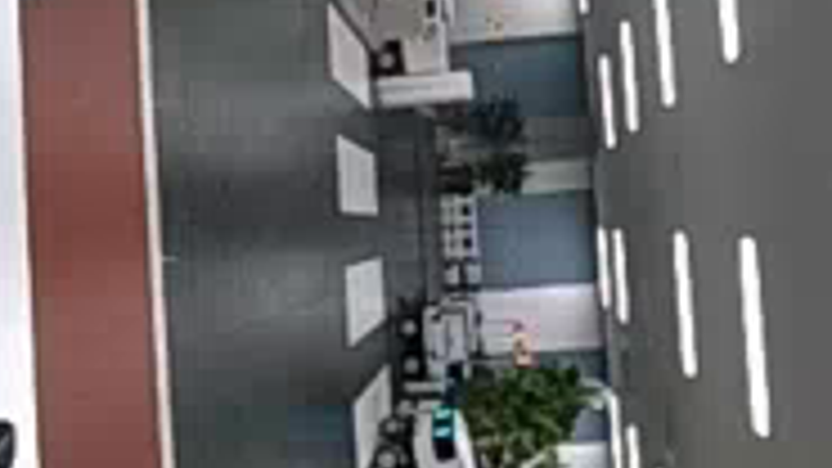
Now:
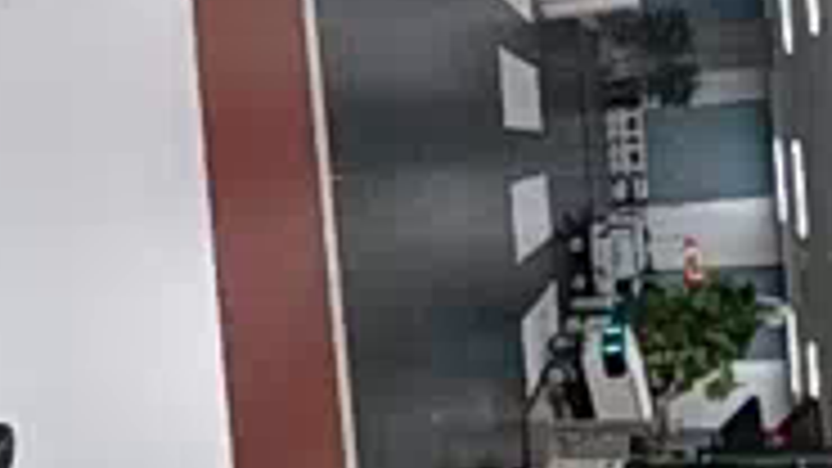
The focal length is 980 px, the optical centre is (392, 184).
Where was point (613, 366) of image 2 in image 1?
[443, 449]
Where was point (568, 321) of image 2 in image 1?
[400, 404]
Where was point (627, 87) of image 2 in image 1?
[460, 175]
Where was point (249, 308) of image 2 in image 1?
[71, 391]
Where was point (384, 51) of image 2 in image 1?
[222, 133]
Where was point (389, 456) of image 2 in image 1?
out of view
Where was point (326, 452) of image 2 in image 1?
out of view
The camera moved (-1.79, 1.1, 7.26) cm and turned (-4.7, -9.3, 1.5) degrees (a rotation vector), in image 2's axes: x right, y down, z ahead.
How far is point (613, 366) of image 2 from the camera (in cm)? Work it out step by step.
Same point in image 1: (443, 449)
Lens distortion: small
Without the rotation = (443, 449) rotated by (4.7, 9.3, -1.5) degrees = (609, 366)
Disparity in x = 609 - 613 = -4 px, too small to triangulate
Estimated depth: about 734.9 cm
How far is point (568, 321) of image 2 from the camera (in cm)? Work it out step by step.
Same point in image 1: (400, 404)
Lens distortion: small
Without the rotation = (400, 404) rotated by (4.7, 9.3, -1.5) degrees = (564, 321)
Disparity in x = 564 - 568 = -4 px, too small to triangulate
Estimated depth: about 868.0 cm
